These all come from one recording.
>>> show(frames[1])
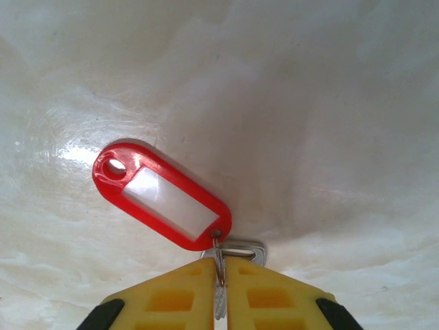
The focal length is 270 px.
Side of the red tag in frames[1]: left.
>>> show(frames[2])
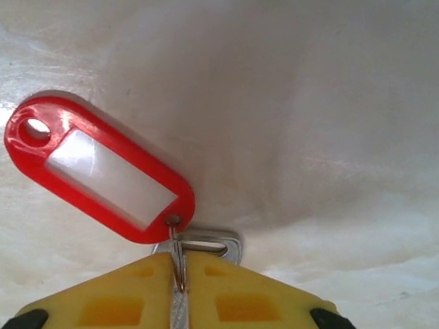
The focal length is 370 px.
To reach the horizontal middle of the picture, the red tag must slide right.
